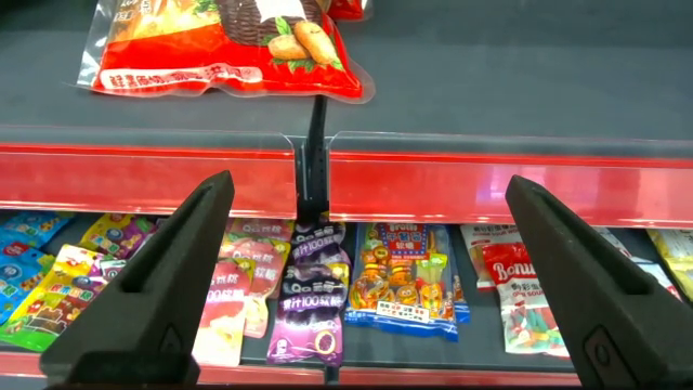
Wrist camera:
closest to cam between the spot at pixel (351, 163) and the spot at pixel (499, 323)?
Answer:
spot at pixel (351, 163)
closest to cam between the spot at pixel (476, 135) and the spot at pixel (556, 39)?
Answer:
spot at pixel (476, 135)
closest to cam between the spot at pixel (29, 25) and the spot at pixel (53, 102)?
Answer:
spot at pixel (53, 102)
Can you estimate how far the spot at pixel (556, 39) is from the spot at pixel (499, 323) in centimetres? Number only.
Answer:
42.9
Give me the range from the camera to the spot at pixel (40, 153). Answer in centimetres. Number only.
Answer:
21.4
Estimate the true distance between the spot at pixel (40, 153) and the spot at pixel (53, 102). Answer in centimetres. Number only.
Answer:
4.8
